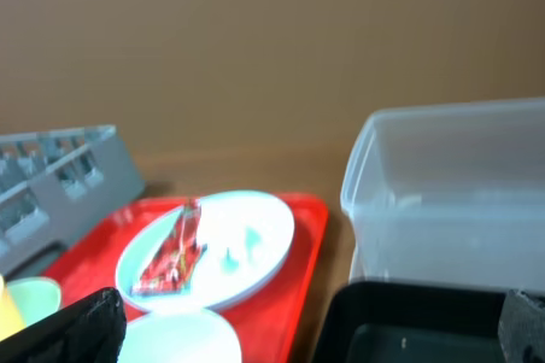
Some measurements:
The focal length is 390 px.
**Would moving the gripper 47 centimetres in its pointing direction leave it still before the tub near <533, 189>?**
no

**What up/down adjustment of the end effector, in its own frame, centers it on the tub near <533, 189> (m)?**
0.122 down

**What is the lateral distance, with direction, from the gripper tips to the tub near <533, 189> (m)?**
0.230 right

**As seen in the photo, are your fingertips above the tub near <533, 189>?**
no

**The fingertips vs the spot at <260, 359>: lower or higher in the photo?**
higher

